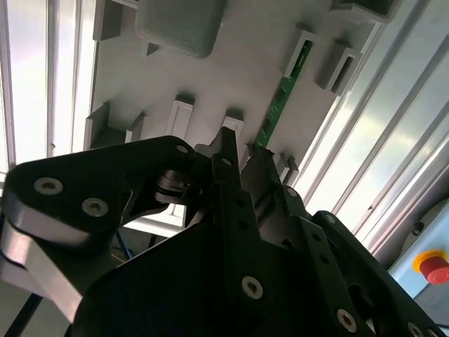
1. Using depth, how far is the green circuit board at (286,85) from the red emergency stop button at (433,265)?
25.2 centimeters
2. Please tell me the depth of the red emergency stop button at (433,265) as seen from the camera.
29.2 centimeters
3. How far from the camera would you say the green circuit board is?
22.7 centimeters
